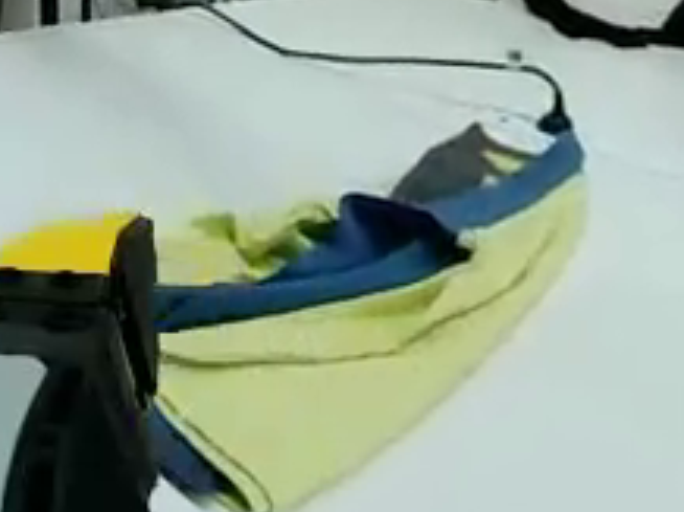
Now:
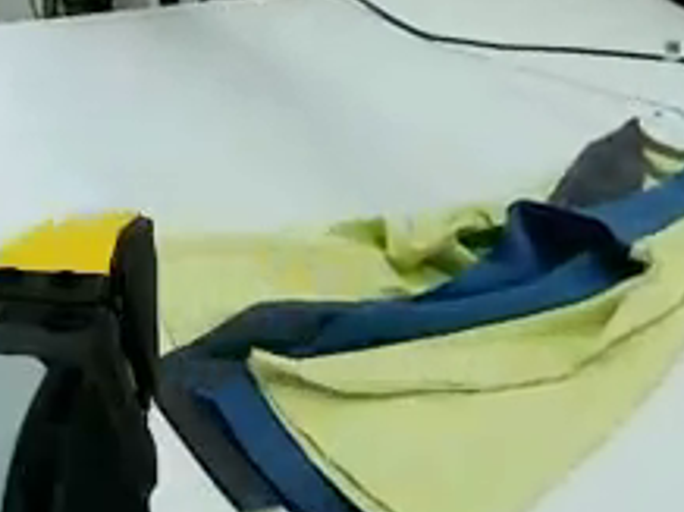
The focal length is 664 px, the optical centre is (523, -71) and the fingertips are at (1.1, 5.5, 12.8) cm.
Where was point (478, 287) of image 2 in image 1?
[313, 270]
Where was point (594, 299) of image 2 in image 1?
[421, 283]
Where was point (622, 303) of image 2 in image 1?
[446, 286]
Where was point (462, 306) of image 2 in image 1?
[299, 287]
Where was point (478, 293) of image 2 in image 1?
[312, 276]
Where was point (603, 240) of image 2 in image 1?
[432, 230]
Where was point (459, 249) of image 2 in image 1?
[300, 239]
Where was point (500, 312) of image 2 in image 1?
[334, 293]
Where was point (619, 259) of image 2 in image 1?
[447, 247]
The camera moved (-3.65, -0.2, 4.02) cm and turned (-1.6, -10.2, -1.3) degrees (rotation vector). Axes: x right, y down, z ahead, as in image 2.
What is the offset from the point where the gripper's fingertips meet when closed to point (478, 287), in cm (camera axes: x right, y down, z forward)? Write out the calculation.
In image 1: (313, 270)
Lens distortion: too large to triangulate
Estimated depth ≈ 28.7 cm
Right of the camera ≈ -2.1 cm
Down from the camera ≈ 17.3 cm
Offset = (right, down, depth) - fingertips = (-2.1, 17.3, 28.7) - (1.1, 5.5, 12.8) = (-3.2, 11.8, 15.9) cm
Between the fingers? no
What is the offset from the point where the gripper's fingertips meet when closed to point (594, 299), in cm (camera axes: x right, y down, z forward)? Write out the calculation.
In image 1: (421, 283)
Lens distortion: too large to triangulate
Estimated depth ≈ 29.7 cm
Right of the camera ≈ 3.6 cm
Down from the camera ≈ 18.8 cm
Offset = (right, down, depth) - fingertips = (3.6, 18.8, 29.7) - (1.1, 5.5, 12.8) = (2.5, 13.3, 16.9) cm
Between the fingers? no
